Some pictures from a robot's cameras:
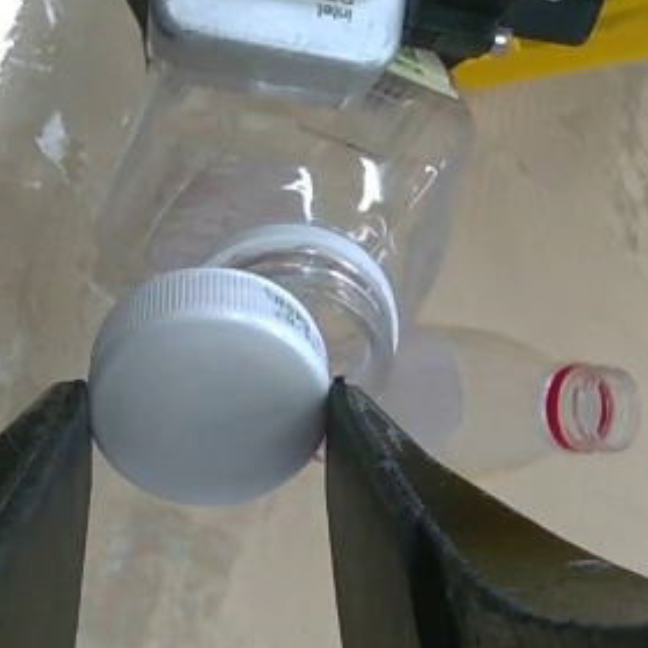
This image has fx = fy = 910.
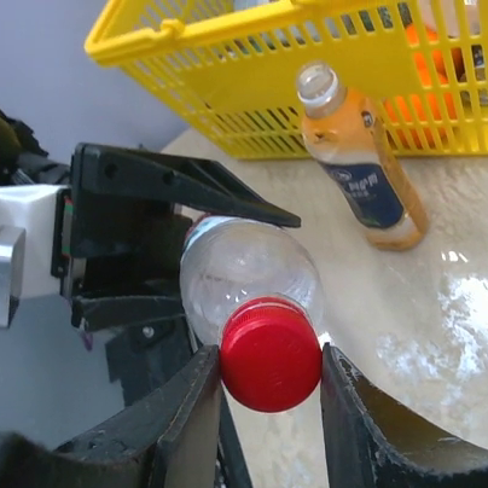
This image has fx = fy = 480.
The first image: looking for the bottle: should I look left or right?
right

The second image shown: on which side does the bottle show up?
right

